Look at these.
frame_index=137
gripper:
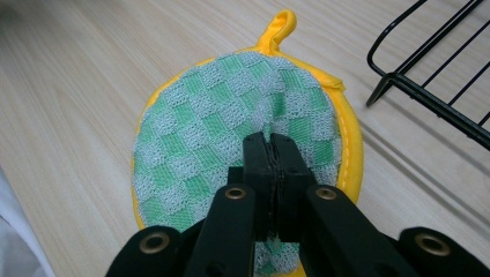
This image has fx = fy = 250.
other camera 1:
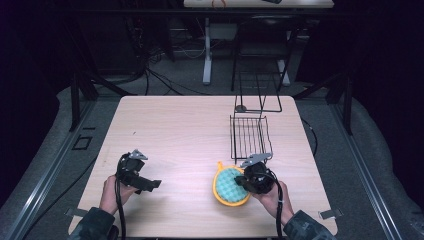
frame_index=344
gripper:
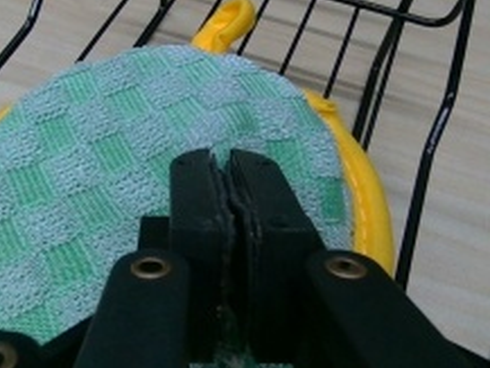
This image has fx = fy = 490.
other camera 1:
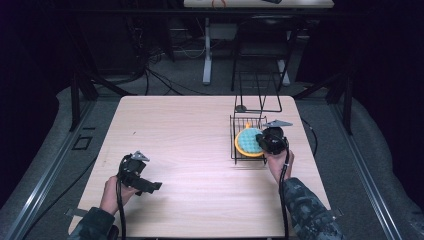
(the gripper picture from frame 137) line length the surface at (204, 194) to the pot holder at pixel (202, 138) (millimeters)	25
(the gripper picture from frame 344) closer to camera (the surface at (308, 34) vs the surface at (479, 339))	surface at (479, 339)
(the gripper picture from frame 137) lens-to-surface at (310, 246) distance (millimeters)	71
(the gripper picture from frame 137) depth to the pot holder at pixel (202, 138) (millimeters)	113
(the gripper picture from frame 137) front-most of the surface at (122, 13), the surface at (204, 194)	surface at (204, 194)
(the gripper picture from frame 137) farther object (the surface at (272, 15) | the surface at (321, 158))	surface at (272, 15)
